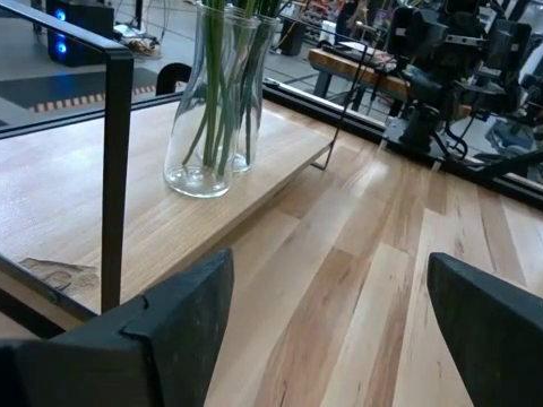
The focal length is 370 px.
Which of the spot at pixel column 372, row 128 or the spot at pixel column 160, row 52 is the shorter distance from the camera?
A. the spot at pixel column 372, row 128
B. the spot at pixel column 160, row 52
A. the spot at pixel column 372, row 128
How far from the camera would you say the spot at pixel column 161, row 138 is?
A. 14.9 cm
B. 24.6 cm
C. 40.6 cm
C. 40.6 cm
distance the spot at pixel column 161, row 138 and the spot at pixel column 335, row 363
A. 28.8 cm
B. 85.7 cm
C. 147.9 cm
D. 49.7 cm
A. 28.8 cm
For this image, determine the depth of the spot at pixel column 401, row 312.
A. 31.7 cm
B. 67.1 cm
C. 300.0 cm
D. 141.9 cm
A. 31.7 cm
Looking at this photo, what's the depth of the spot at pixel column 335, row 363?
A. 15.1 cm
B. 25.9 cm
B. 25.9 cm
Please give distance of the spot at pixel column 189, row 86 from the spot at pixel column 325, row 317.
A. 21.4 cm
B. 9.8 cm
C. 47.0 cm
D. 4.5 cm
A. 21.4 cm
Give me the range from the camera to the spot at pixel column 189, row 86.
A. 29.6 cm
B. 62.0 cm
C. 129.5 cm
A. 29.6 cm
